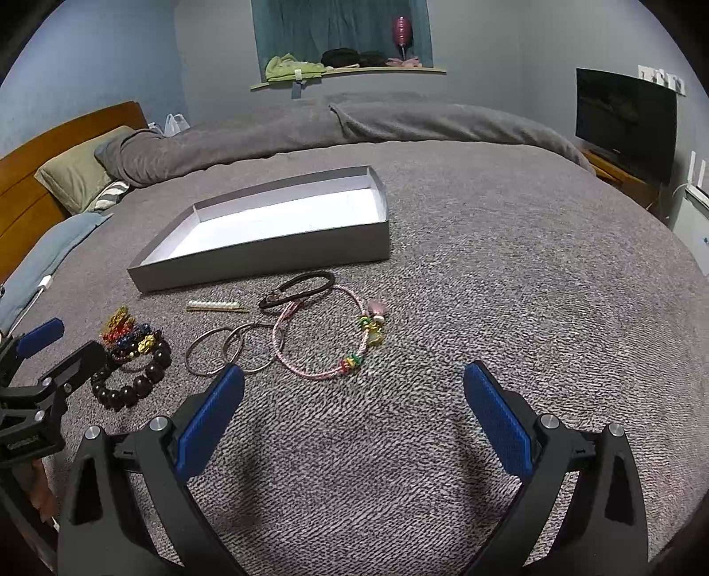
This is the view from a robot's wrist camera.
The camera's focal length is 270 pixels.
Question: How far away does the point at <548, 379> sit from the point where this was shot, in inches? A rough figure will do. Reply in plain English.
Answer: It's 5 inches away.

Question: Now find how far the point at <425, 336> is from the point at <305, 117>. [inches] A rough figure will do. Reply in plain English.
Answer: Roughly 31 inches in a straight line.

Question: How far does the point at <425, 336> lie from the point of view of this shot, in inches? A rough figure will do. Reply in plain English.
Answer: 6 inches from the camera.

